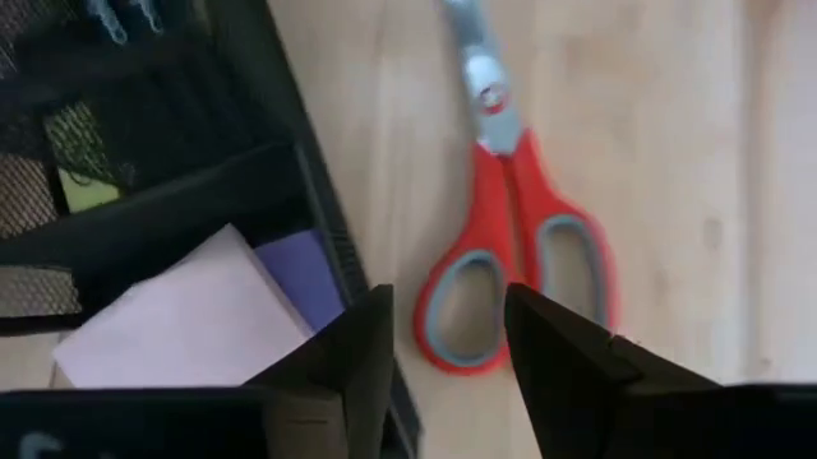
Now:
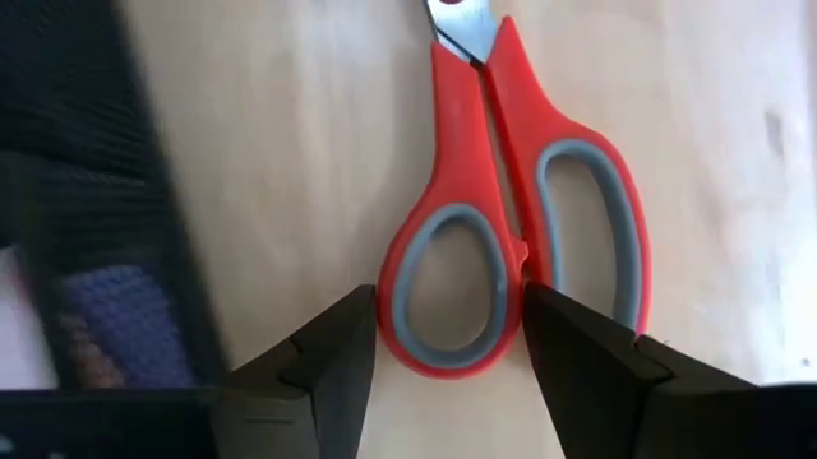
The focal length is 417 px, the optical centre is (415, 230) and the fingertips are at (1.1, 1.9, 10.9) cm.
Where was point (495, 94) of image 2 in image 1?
[515, 178]
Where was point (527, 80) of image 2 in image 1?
[539, 173]
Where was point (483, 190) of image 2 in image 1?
[499, 241]
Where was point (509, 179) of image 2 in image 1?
[519, 237]
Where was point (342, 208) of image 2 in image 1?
[392, 247]
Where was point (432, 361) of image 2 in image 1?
[453, 361]
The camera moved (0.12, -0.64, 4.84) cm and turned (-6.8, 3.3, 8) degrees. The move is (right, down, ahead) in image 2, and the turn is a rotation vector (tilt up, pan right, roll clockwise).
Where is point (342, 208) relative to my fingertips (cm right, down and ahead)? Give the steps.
Match in image 1: (392, 247)
Lens distortion: small
With the camera's turn undone = (392, 247) rotated by (6.8, -3.3, -8) degrees = (367, 202)
Parallax in x = 367 − 342 = 25 px
Pixels from centre = 367 − 415 = -48 px
Depth = (focal length × move right − pixels from centre × move ahead) ÷ parallax = (417 × 0.12 − (-48) × 4.84) ÷ 25 = (50.04 − (-232.32)) ÷ 25 = 282.36 ÷ 25 = 11.3 cm
Right of the camera = (x − centre x) × depth ÷ focal length = (342 − 415) × 11.3 ÷ 417 = -2.0 cm
Down from the camera = (y − centre y) × depth ÷ focal length = (208 − 230) × 11.3 ÷ 417 = -0.6 cm
Offset = (right, down, depth) − fingertips = (-2.0, -0.6, 11.3) − (1.1, 1.9, 10.9) = (-3.1, -2.5, 0.4) cm
Would closing now pinch that exact spot? no
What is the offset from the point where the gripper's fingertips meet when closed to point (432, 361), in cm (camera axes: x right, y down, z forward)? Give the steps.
Match in image 1: (453, 361)
Lens distortion: small
With the camera's turn undone = (453, 361) rotated by (6.8, -3.3, -8) degrees = (442, 303)
Parallax in y = 303 − 361 = -58 px
Pixels from centre = 303 − 230 = 73 px
Depth = (focal length × move down − pixels from centre × move ahead) ÷ parallax = (417 × (-0.64) − 73 × 4.84) ÷ (-58) = (-266.88 − 353.32) ÷ (-58) = -620.2 ÷ (-58) = 10.7 cm
Right of the camera = (x − centre x) × depth ÷ focal length = (432 − 415) × 10.7 ÷ 417 = 0.4 cm
Down from the camera = (y − centre y) × depth ÷ focal length = (361 − 230) × 10.7 ÷ 417 = 3.4 cm
Offset = (right, down, depth) − fingertips = (0.4, 3.4, 10.7) − (1.1, 1.9, 10.9) = (-0.7, 1.5, -0.2) cm
Would closing now pinch that exact spot? maybe
